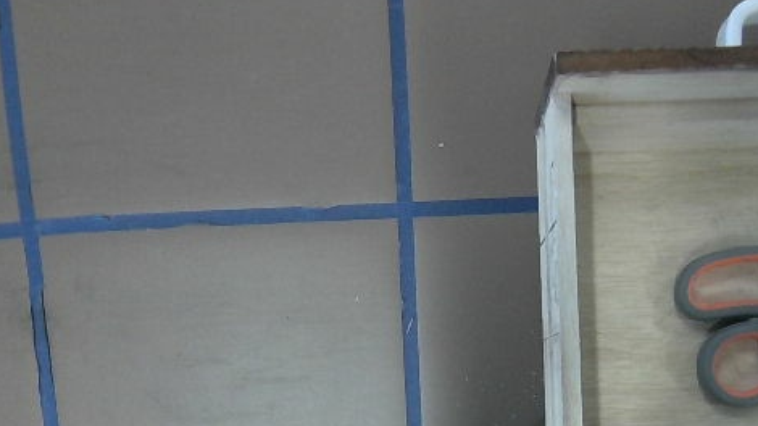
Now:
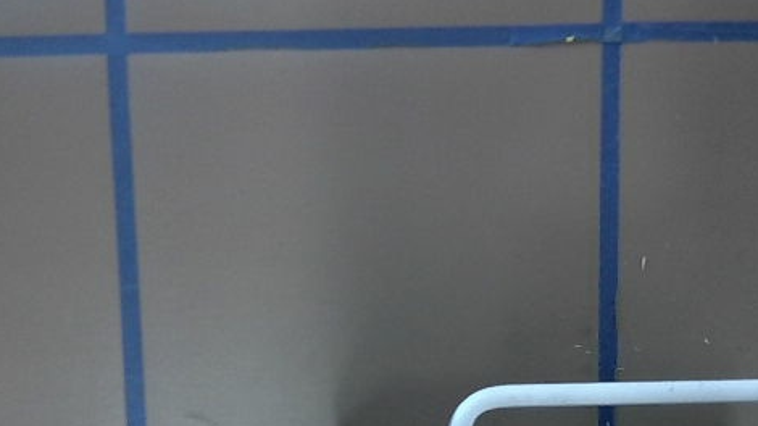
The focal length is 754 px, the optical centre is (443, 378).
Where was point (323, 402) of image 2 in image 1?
hidden
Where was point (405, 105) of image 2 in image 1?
out of view
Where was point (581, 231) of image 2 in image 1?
out of view
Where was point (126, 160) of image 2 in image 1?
out of view
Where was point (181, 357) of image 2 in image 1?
[440, 65]
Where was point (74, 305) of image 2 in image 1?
[355, 23]
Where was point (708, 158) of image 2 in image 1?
out of view
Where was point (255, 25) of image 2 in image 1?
out of view
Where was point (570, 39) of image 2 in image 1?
out of view
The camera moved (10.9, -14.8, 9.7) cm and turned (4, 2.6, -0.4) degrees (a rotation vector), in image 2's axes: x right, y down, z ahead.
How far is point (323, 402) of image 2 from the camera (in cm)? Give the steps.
Match in image 1: hidden, so can't triangulate
Depth by eye ~ 38.1 cm
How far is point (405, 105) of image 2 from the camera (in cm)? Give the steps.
Match in image 1: out of view, so can't triangulate
Depth by eye ~ 37.1 cm
